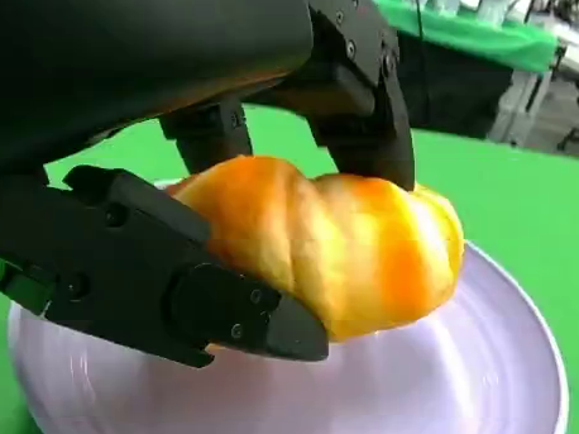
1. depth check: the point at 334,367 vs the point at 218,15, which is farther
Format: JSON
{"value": "point at 334,367"}
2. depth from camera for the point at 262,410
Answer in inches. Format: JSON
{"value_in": 6}
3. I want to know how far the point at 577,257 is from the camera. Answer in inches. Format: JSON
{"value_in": 12}
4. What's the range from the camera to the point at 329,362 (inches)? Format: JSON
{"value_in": 7}
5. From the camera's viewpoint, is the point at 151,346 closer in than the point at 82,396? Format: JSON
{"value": true}
